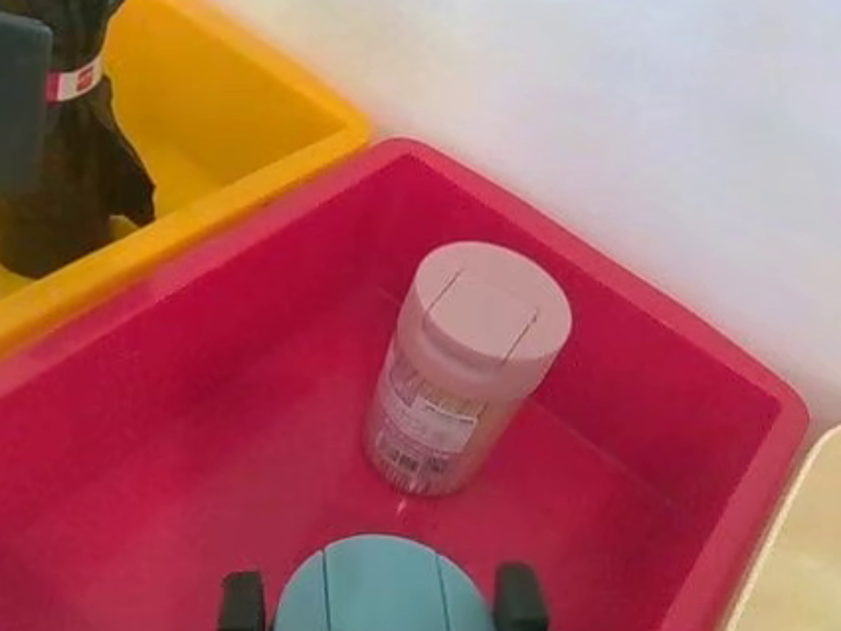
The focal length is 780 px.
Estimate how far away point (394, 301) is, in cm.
33.1
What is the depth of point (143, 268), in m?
0.23
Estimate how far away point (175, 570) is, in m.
0.25
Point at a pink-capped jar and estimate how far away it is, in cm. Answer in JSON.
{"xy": [485, 315], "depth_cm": 22.6}
